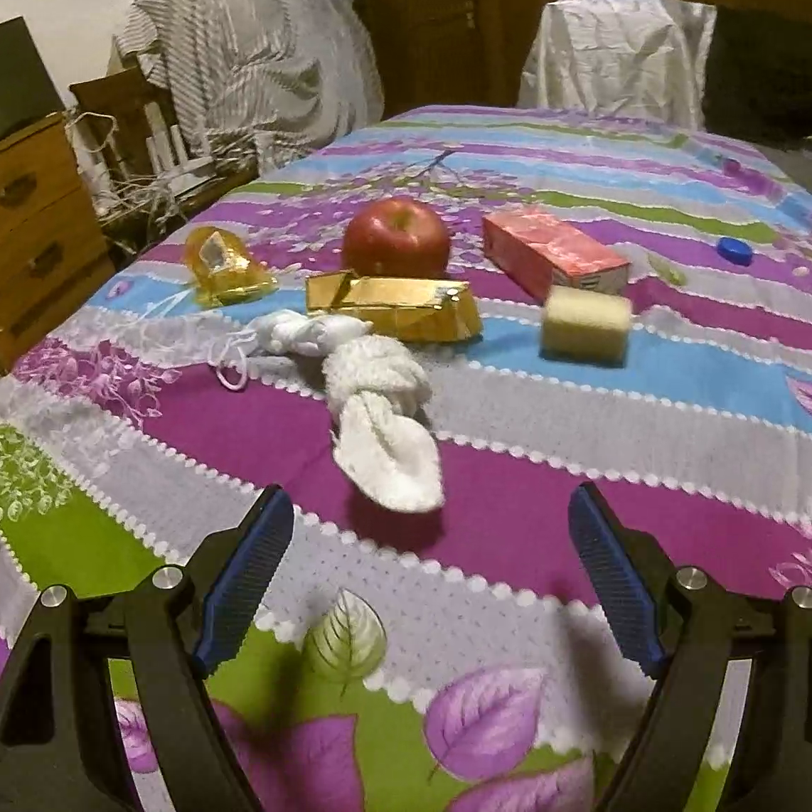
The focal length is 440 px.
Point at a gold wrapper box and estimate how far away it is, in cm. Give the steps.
Location: (391, 308)
Edges: (306, 303), (479, 316)
Apparent size = √((479 - 306)² + (316 - 303)²) = 173 px
Actual size ≈ 9.5 cm
Depth = focal length × actual size / apparent size = 440 × 9.5 / 173 = 24.2 cm
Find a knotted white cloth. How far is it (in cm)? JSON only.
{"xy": [372, 414], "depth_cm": 16.3}
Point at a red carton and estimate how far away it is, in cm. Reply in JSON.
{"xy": [551, 254], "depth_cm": 27.4}
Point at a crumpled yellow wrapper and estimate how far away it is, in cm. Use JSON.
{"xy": [222, 267], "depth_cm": 30.7}
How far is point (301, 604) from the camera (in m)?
0.134
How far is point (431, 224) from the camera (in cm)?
28.8
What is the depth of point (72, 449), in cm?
19.9
